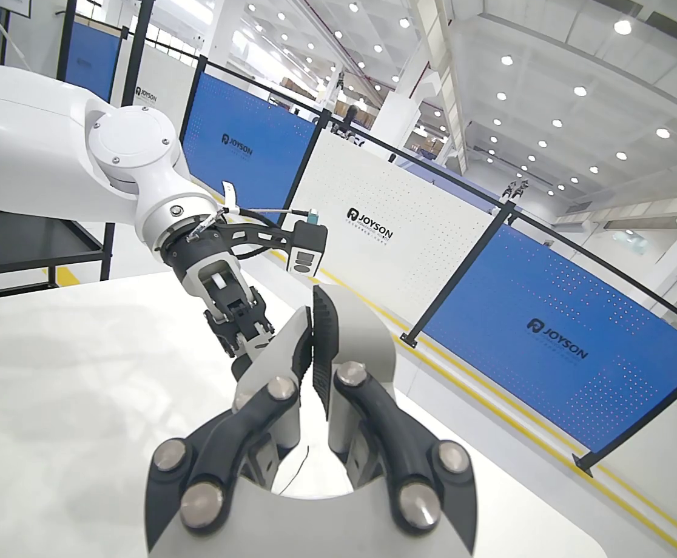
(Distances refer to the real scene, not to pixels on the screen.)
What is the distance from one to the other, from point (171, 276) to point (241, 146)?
1.881 metres

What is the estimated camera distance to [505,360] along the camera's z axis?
1.592 metres

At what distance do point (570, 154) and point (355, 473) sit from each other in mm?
7531

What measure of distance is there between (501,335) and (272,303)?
1391 mm

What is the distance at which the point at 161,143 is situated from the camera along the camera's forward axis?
269 mm

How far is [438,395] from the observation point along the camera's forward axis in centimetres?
169.6

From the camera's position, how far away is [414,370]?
1.787 m

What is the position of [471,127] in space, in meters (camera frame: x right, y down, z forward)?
(2.738, -3.134, 6.272)

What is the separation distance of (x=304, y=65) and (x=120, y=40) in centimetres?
468.1

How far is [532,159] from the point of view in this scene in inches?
237.63

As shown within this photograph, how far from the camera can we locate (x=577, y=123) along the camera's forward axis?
485.9 cm

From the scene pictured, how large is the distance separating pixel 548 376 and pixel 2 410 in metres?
1.936

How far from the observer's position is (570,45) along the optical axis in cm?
371.9

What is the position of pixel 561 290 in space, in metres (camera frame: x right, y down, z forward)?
(1.060, 0.062, 1.432)

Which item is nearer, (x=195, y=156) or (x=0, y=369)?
(x=0, y=369)

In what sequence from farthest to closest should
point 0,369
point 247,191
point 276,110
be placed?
point 247,191 > point 276,110 > point 0,369

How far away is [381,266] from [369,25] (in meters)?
5.089

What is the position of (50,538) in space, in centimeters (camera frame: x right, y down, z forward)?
(-23.1, 20.8, 20.0)

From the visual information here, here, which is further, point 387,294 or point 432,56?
point 432,56

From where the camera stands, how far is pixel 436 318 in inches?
67.22

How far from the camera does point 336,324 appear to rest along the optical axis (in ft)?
0.314

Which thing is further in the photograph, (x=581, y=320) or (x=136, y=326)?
(x=581, y=320)

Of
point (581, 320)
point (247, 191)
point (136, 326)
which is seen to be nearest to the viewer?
point (136, 326)
